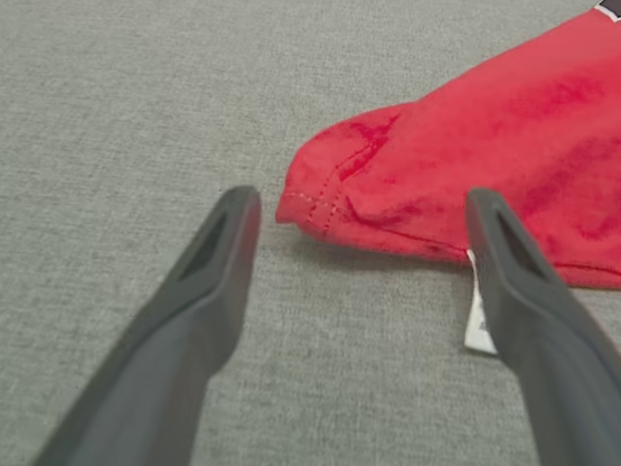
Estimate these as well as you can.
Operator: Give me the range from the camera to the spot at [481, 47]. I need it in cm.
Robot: Roughly 27.2 centimeters
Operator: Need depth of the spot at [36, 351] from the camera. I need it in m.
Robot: Roughly 0.160 meters
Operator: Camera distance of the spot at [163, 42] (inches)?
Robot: Roughly 10.6 inches
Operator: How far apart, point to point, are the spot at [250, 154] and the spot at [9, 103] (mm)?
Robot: Roughly 104 millimeters
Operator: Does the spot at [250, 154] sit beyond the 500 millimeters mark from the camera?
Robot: No
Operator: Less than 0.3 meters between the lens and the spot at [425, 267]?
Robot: Yes
